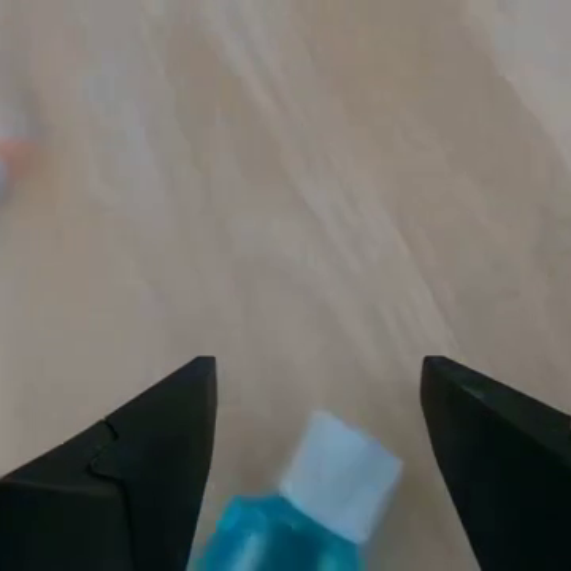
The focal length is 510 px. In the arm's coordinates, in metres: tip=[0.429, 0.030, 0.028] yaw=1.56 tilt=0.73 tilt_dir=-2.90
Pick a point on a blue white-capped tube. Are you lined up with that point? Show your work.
Blue white-capped tube: at (305, 500)
Where the gripper would land if lowered vertically: (330, 391)
Gap right in the image ≈ -0.007 m
Gap up in the image ≈ -0.026 m
Image right, in the arm's axes = (cos(yaw), sin(yaw)) = (cos(1.56), sin(1.56)) = (0.011, 1.000)
Image up, in the arm's axes = (-sin(yaw), cos(yaw)) = (-1.000, 0.011)
Move = gap right × image right + gap up × image up = -0.007 × (0.011, 1.000) + (-0.026) × (-1.000, 0.011) = (0.026, -0.007) m
New position = tip + move = (0.429, 0.030) + (0.026, -0.007) = (0.455, 0.023) m
Distance to move = √(0.026² + (-0.007)²) = 0.027 m
Lined up (within 0.02 m)? 0.027 ≥ 0.02, so no
